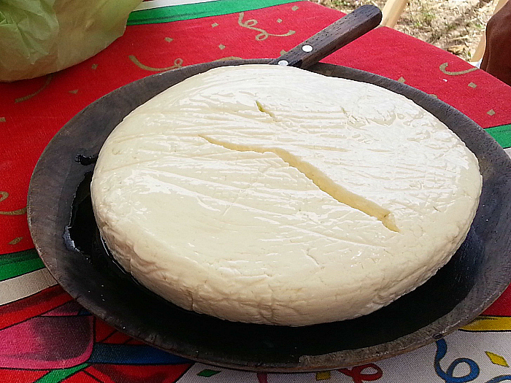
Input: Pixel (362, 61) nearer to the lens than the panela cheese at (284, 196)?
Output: No
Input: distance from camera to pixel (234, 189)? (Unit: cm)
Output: Approx. 49.5 cm
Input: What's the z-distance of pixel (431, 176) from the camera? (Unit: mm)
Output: Approx. 509 mm
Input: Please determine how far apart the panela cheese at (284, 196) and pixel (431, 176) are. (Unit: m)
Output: Approx. 0.099 m
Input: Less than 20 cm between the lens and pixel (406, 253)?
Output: No
